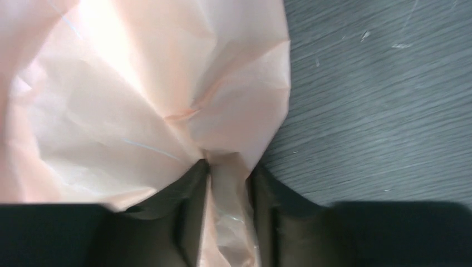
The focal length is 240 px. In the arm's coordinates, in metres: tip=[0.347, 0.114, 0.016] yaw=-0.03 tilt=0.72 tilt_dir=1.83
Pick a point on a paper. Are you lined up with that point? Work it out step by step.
Paper: pixel (144, 82)
Where the gripper would land if lowered vertically: (228, 165)
Offset right in the picture ≈ -0.055 m
Offset up in the picture ≈ 0.051 m
Picture right, in the arm's axes = (cos(yaw), sin(yaw)) = (cos(-0.03), sin(-0.03)) = (1.000, -0.030)
Picture up, in the arm's axes = (-sin(yaw), cos(yaw)) = (0.030, 1.000)
Move = offset right × picture right + offset up × picture up = -0.055 × (1.000, -0.030) + 0.051 × (0.030, 1.000) = (-0.053, 0.053) m
Target = tip + move = (0.347, 0.114) + (-0.053, 0.053) = (0.294, 0.167) m
Distance to move = √((-0.053)² + 0.053²) = 0.075 m
Lined up (within 0.02 m)? 0.075 ≥ 0.02, so no
